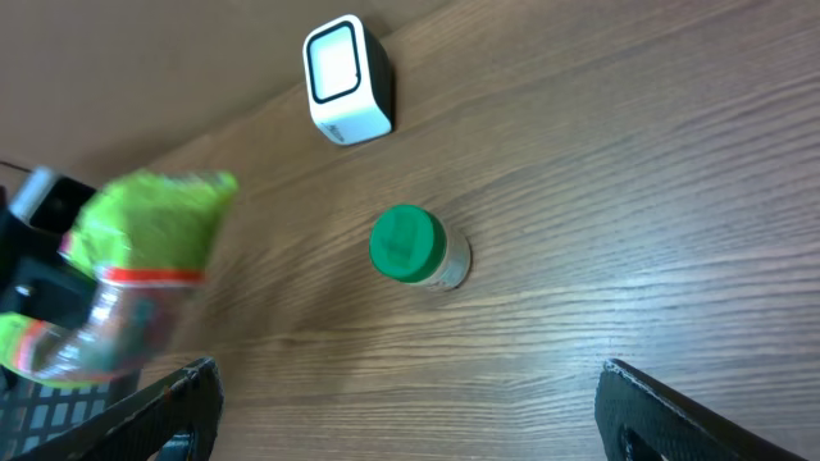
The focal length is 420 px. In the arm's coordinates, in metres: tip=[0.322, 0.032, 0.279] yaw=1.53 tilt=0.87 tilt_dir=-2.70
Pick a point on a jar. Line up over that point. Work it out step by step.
Jar: at (419, 249)
Where the gripper would land: (580, 369)
Offset right in the picture ≈ -0.104 m
Offset up in the picture ≈ 0.094 m
Picture right, in the arm's axes = (cos(yaw), sin(yaw)) = (cos(1.53), sin(1.53)) = (0.041, 0.999)
Picture up, in the arm's axes = (-sin(yaw), cos(yaw)) = (-0.999, 0.041)
Move = offset right * picture right + offset up * picture up = -0.104 * (0.041, 0.999) + 0.094 * (-0.999, 0.041) = (-0.098, -0.100) m
Target = tip + move = (0.322, 0.032) + (-0.098, -0.100) = (0.224, -0.068) m
Length of the move = sqrt((-0.098)^2 + (-0.100)^2) = 0.140 m
Lined up to begin with (within 0.02 m)? 0.140 >= 0.02, so no
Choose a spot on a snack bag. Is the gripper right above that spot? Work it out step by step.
Snack bag: at (137, 242)
Where the gripper would land: (580, 369)
Offset right in the picture ≈ -0.197 m
Offset up in the picture ≈ 0.068 m
Picture right, in the arm's axes = (cos(yaw), sin(yaw)) = (cos(1.53), sin(1.53)) = (0.041, 0.999)
Picture up, in the arm's axes = (-sin(yaw), cos(yaw)) = (-0.999, 0.041)
Move = offset right * picture right + offset up * picture up = -0.197 * (0.041, 0.999) + 0.068 * (-0.999, 0.041) = (-0.076, -0.194) m
Target = tip + move = (0.322, 0.032) + (-0.076, -0.194) = (0.246, -0.162) m
Length of the move = sqrt((-0.076)^2 + (-0.194)^2) = 0.208 m
Lined up (within 0.02 m)? 0.208 >= 0.02, so no
